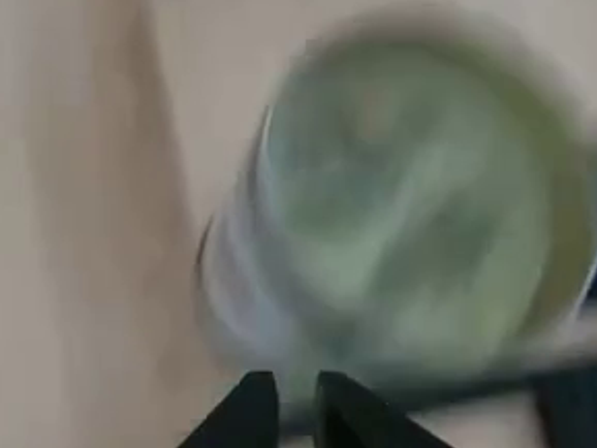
Prompt: Looking at this photo, what's the depth of the spot at x=21, y=209 (m)? Answer in JSON.
Response: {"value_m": 0.346}

Prompt: What's the depth of the spot at x=197, y=129 in this frame (m)? Answer in JSON.
Response: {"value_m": 0.227}

Prompt: quick q: the spot at x=552, y=67 farther from cam than the spot at x=27, y=11? Answer in JSON.
Response: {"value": false}

Prompt: Can you tell me which is farther away, the spot at x=308, y=257 or the spot at x=89, y=197? Answer in JSON.
Response: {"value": "spot at x=89, y=197"}

Prompt: Range to the spot at x=441, y=93 (m)? Answer in JSON.
Response: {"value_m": 0.170}

